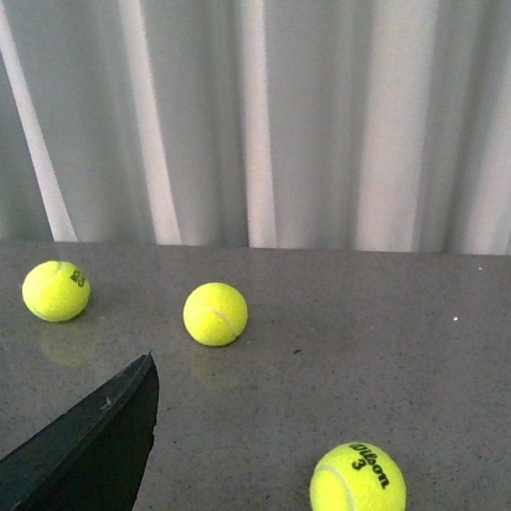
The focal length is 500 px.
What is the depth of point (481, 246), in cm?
72.8
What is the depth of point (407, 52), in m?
0.589
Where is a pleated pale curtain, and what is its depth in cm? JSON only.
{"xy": [328, 93], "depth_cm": 63.0}
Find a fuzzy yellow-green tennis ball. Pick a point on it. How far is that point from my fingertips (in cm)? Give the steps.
Where the fingertips would meet: at (354, 372), depth ≈ 10.0 cm
Fuzzy yellow-green tennis ball: at (359, 493), depth ≈ 32.2 cm
Forward = object depth - fingertip depth = 32.2 - 10.0 = 22.2 cm
Right of the fingertips ≈ 2.1 cm
Down from the fingertips ≈ 12.9 cm
Straight-line distance = √(forward² + right² + down²) = √(22.2² + 2.1² + 12.9²) = 25.8 cm
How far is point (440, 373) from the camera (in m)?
0.503
